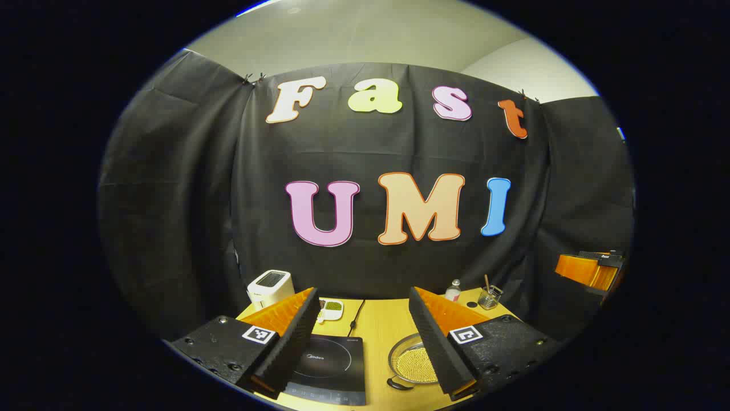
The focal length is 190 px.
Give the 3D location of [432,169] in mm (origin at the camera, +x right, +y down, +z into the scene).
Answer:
(247, -164, 623)

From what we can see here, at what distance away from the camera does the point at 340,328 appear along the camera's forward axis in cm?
53.0

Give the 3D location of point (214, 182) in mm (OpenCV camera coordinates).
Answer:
(-674, -137, 607)

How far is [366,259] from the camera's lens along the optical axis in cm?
69.2

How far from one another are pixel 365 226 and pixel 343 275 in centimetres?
26.4

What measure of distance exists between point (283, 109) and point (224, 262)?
86.6 cm

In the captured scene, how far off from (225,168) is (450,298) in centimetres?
114.4

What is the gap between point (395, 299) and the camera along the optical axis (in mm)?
726

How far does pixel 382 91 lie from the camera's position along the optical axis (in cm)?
60.2

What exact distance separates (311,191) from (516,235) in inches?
38.32

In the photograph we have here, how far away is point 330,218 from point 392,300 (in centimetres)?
50.0

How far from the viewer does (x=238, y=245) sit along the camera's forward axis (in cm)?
70.7

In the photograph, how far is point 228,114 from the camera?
0.581 m

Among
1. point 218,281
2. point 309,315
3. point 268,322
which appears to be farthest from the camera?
point 218,281

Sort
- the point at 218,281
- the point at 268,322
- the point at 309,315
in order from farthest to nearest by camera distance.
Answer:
1. the point at 218,281
2. the point at 309,315
3. the point at 268,322

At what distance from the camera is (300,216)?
0.690 metres

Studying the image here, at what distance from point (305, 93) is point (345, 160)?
426mm

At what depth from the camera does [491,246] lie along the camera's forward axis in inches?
26.47

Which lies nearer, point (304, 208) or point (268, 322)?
point (268, 322)

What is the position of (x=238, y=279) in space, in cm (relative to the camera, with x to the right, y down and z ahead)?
(-65.7, 41.5, 71.8)

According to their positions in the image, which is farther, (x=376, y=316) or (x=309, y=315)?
(x=376, y=316)

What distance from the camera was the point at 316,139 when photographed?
0.647m

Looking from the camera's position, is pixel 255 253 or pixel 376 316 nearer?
pixel 376 316
